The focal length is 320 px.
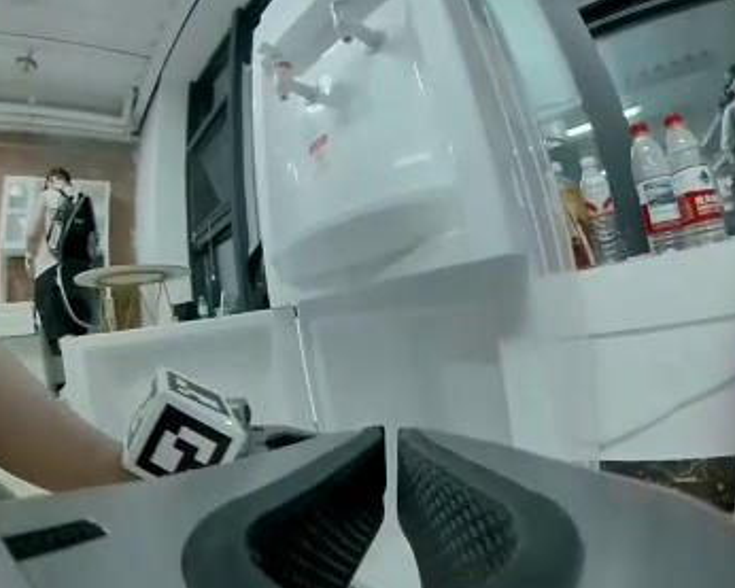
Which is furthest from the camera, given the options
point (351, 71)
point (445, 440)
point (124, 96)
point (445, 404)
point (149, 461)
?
point (124, 96)

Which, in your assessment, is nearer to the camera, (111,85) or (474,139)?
(474,139)

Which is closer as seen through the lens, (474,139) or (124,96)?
(474,139)

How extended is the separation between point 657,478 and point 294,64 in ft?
2.624

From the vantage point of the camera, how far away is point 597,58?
0.515m

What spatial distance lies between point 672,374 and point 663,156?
14.33 inches

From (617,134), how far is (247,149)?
190.2cm

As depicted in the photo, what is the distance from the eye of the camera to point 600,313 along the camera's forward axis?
38.7 cm

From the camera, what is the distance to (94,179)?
2708 millimetres

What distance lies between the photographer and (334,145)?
338mm

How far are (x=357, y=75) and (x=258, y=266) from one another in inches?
37.00

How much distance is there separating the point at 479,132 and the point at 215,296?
2497mm

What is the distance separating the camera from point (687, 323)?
1.008ft

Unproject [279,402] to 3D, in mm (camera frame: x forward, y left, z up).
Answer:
(446, 126, -155)

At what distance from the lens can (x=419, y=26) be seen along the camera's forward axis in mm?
215

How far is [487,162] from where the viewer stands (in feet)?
0.643

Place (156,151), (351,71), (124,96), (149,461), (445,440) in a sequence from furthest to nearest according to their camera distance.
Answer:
1. (124,96)
2. (156,151)
3. (351,71)
4. (149,461)
5. (445,440)

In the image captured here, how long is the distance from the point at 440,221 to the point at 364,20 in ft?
0.908

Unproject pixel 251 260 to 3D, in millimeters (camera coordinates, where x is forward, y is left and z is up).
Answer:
(1139, 423, 120)

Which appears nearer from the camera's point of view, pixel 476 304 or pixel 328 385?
pixel 476 304

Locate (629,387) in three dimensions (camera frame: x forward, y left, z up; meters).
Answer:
(0.362, -0.361, -0.138)

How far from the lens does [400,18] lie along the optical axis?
262 mm

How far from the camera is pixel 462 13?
0.762ft
